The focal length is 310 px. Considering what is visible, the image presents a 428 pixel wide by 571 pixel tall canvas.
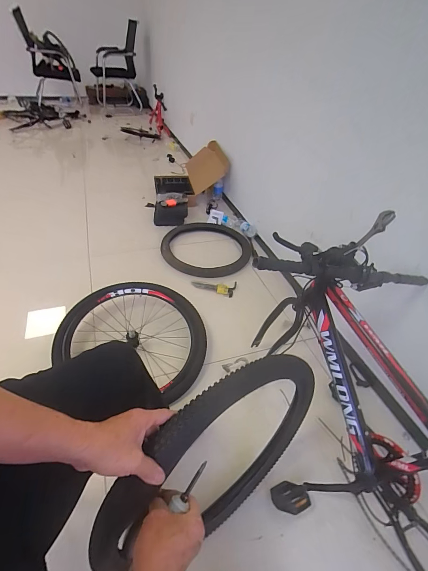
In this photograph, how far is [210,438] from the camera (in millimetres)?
1001

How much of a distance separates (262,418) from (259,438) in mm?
62

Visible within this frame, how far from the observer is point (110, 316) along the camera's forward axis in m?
1.199

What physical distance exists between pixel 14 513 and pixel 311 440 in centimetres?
78.8

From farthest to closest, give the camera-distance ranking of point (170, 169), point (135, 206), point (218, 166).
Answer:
point (170, 169) → point (135, 206) → point (218, 166)

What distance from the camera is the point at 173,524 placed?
38.9cm

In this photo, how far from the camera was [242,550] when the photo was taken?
764 millimetres

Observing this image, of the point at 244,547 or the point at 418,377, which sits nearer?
the point at 244,547

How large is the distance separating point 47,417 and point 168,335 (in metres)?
0.786

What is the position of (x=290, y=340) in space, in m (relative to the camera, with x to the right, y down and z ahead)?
(0.248, 0.181, 1.000)

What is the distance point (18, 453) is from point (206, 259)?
128.6cm

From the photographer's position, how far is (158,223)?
1.839 m

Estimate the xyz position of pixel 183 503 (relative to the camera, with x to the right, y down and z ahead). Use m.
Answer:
(-0.043, 0.302, 0.424)

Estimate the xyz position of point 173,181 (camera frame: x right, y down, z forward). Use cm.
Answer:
(-27.8, -72.2, 212.7)

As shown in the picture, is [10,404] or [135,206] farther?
[135,206]

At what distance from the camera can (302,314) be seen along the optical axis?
88.5 centimetres

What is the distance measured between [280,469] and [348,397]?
340mm

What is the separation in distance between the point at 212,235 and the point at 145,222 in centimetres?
52.8

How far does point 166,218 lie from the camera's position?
1.830 meters

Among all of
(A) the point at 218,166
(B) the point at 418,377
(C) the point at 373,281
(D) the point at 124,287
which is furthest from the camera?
(A) the point at 218,166

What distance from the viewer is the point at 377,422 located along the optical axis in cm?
100.0

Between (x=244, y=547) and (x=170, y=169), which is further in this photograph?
(x=170, y=169)

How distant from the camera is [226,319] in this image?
51.03 inches
